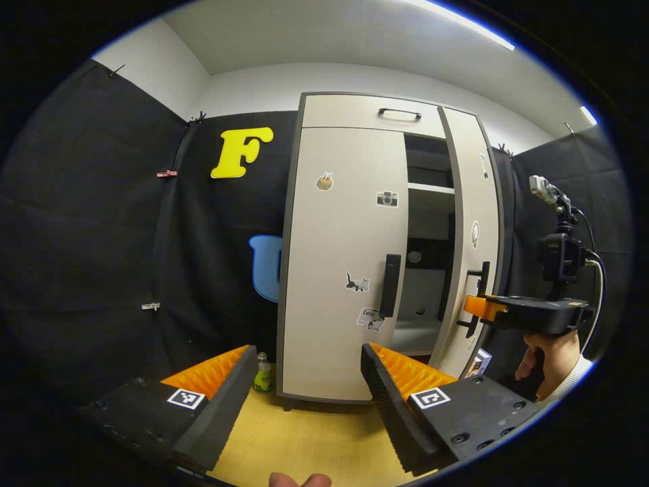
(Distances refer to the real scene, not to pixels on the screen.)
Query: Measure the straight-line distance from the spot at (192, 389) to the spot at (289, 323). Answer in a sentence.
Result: The actual distance between the spot at (192, 389) and the spot at (289, 323) is close to 0.434m.
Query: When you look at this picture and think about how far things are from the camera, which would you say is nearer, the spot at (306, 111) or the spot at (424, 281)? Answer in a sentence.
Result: Comparing the spot at (306, 111) and the spot at (424, 281), the smaller distance from the camera belongs to the spot at (306, 111).
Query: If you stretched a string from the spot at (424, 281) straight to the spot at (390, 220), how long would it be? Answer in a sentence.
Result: The straight-line distance between the spot at (424, 281) and the spot at (390, 220) is 0.437m.
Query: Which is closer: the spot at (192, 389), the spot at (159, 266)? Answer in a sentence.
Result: In the depth comparison of the spot at (192, 389) and the spot at (159, 266), the closer one is the spot at (192, 389).
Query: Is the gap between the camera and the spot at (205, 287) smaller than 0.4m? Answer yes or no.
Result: No
